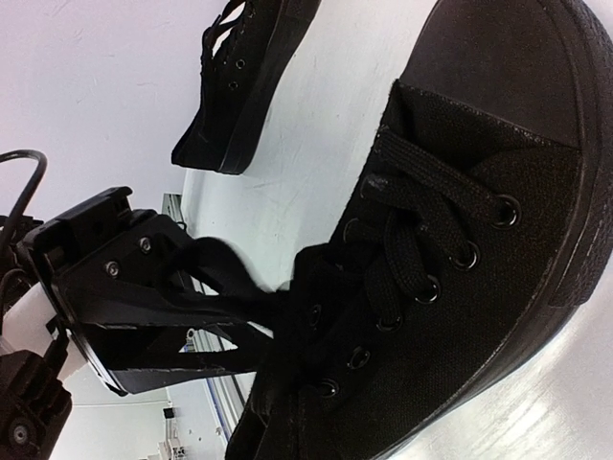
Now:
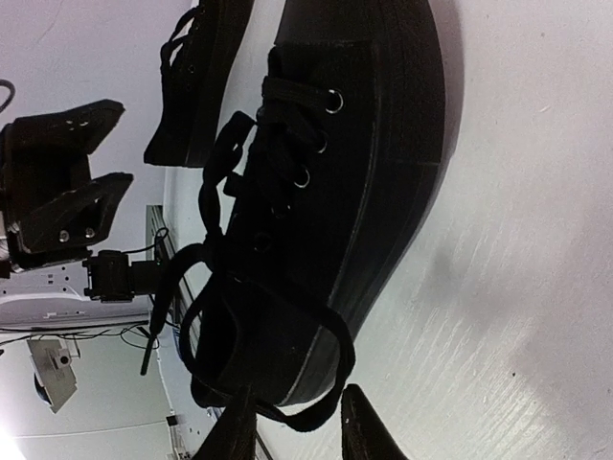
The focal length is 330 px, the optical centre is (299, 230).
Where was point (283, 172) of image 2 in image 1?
[406, 285]
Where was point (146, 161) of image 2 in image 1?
[174, 162]
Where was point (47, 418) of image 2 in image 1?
hidden
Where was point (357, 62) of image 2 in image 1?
[553, 173]
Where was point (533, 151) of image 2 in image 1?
out of view
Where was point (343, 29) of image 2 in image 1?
[541, 114]
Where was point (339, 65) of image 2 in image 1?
[526, 167]
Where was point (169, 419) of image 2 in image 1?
[166, 411]
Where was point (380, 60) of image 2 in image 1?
[584, 182]
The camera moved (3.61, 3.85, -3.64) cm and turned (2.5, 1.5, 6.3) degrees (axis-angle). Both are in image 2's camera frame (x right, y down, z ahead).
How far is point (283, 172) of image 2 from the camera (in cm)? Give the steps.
In image 1: (406, 285)
Lens distortion: small
Corrected for the turn = (406, 285) rotated by (-2.5, -1.5, -6.3) degrees = (403, 288)
Disparity in x = 403 − 283 = 120 px
Pixels from centre = 403 − 299 = 104 px
Depth = (focal length × move right − pixels from centre × move ahead) / disparity = (330 × 3.61 − 104 × (-3.64)) / 120 = (1191.3 − (-378.56)) / 120 = 1569.86 / 120 = 13.1 cm
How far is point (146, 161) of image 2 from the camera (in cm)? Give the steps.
In image 1: (174, 162)
Lens distortion: too large to triangulate
Depth ≈ 34.3 cm
